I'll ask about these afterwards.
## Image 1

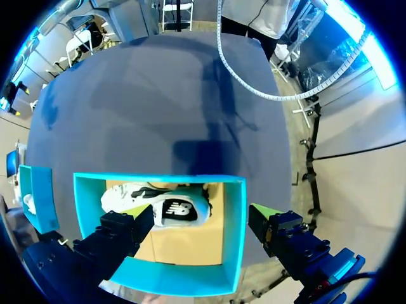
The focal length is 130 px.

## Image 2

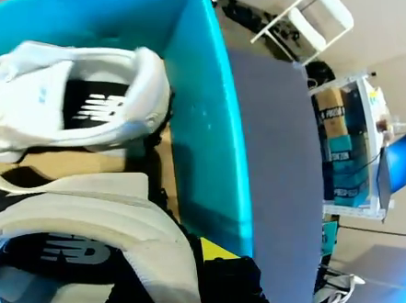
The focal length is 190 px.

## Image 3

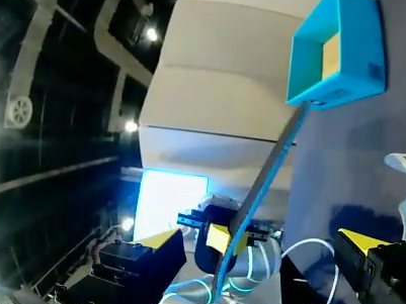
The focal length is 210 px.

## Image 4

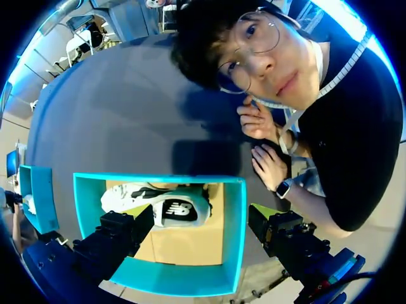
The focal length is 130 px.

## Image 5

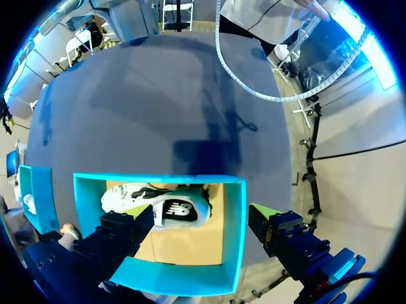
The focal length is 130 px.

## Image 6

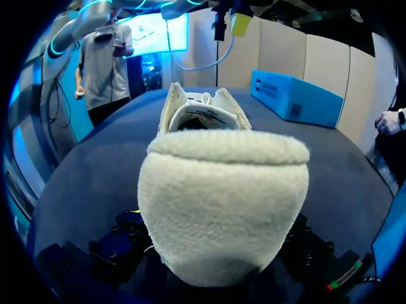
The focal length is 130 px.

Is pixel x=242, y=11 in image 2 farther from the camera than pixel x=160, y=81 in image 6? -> no
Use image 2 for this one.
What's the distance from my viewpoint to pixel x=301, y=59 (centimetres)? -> 162.9cm
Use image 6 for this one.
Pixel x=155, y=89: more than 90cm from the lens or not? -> yes
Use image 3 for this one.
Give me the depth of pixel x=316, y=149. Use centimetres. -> 71.4cm
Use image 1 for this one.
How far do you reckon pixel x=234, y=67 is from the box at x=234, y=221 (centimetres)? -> 49.0cm
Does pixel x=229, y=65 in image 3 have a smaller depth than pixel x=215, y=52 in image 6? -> no
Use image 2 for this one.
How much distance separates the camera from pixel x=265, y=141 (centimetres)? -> 30.6cm
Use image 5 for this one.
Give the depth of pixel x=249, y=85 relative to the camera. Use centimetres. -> 40.3cm
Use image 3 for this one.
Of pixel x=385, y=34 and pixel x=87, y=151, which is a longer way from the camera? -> pixel x=87, y=151
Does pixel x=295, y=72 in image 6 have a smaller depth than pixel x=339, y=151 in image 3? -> no
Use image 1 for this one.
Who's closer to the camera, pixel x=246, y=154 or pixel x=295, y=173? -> pixel x=246, y=154
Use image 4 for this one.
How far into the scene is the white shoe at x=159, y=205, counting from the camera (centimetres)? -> 23.6cm
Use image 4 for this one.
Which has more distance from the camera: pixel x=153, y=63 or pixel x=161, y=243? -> pixel x=153, y=63
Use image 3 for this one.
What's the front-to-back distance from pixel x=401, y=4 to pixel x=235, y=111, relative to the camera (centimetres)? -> 165.5cm
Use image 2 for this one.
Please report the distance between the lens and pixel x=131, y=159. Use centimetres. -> 21.8cm
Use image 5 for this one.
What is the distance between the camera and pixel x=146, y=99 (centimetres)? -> 37.5cm
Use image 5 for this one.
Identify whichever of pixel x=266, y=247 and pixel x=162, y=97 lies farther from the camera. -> pixel x=162, y=97
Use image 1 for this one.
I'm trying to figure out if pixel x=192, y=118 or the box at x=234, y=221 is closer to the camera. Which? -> the box at x=234, y=221
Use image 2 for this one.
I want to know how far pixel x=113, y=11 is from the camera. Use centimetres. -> 13.3cm
